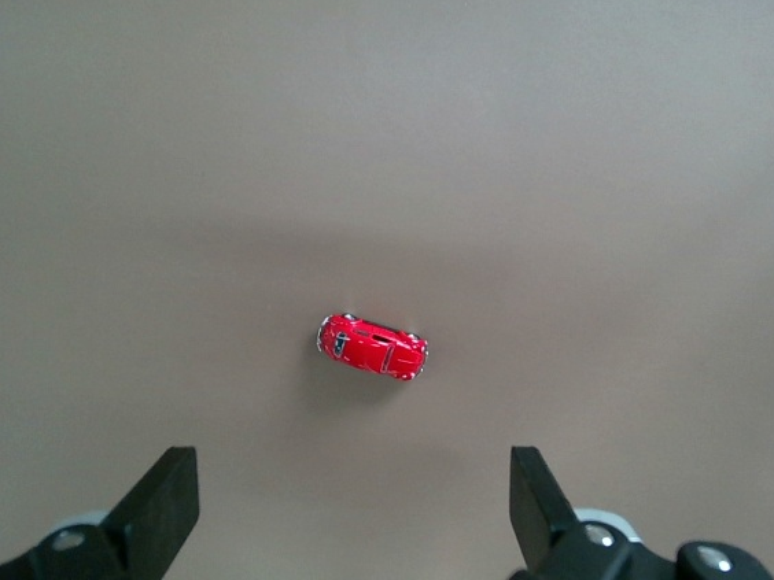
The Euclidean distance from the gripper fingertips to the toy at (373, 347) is 14 inches.
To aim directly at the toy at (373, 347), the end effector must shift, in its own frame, down.
